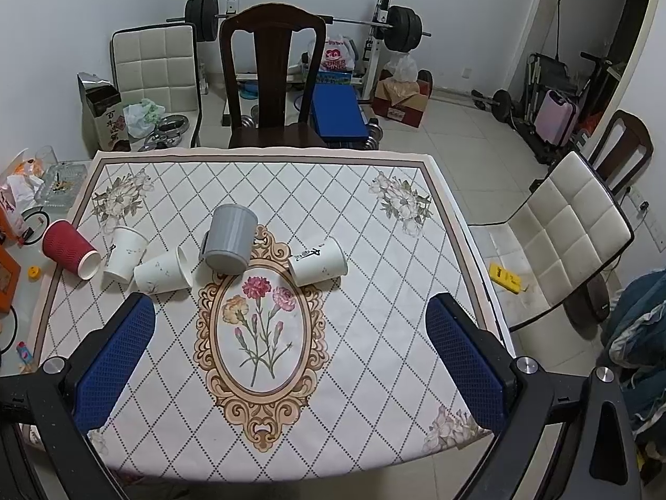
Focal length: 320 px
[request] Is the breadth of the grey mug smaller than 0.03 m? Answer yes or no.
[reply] No
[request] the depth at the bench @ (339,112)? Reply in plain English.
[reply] The bench sits about 1.777 m away.
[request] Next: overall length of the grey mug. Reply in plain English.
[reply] Somewhere around 0.122 m.
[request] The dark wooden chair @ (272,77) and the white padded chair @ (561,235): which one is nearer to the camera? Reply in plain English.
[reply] The white padded chair, by the look of it.
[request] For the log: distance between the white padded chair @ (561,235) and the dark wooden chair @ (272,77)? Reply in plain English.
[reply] They're about 1.235 m apart.
